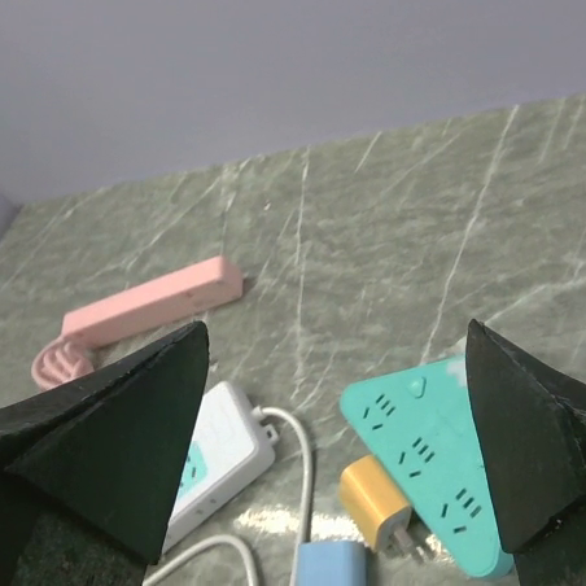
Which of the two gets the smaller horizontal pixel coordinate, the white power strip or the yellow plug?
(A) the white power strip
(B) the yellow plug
(A) the white power strip
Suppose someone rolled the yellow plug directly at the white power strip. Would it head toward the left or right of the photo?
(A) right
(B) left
(B) left
